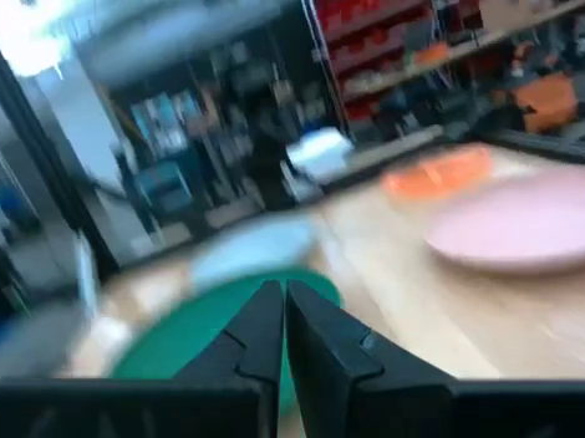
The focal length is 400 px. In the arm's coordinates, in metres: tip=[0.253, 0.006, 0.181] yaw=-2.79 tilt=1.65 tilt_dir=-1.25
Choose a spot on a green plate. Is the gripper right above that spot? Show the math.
Green plate: at (178, 337)
Where the gripper would land: below the image
Offset right in the image ≈ -0.152 m
Offset up in the image ≈ 0.297 m
Image right, in the arm's axes = (cos(yaw), sin(yaw)) = (cos(-2.79), sin(-2.79)) = (-0.939, -0.344)
Image up, in the arm's axes = (-sin(yaw), cos(yaw)) = (0.344, -0.939)
Move = offset right × image right + offset up × image up = -0.152 × (-0.939, -0.344) + 0.297 × (0.344, -0.939) = (0.245, -0.227) m
Target = tip + move = (0.253, 0.006) + (0.245, -0.227) = (0.498, -0.221) m
Distance to move = √(0.245² + (-0.227)²) = 0.334 m
Lined up (within 0.02 m)? 0.334 ≥ 0.02, so no
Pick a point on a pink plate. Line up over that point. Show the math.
Pink plate: at (543, 223)
Where the gripper would land: below the image
Offset right in the image ≈ 0.247 m
Offset up in the image ≈ 0.294 m
Image right, in the arm's axes = (cos(yaw), sin(yaw)) = (cos(-2.79), sin(-2.79)) = (-0.939, -0.344)
Image up, in the arm's axes = (-sin(yaw), cos(yaw)) = (0.344, -0.939)
Move = offset right × image right + offset up × image up = 0.247 × (-0.939, -0.344) + 0.294 × (0.344, -0.939) = (-0.131, -0.361) m
Target = tip + move = (0.253, 0.006) + (-0.131, -0.361) = (0.122, -0.355) m
Distance to move = √((-0.131)² + (-0.361)²) = 0.384 m
Lined up already (within 0.02 m)? 0.384 ≥ 0.02, so no
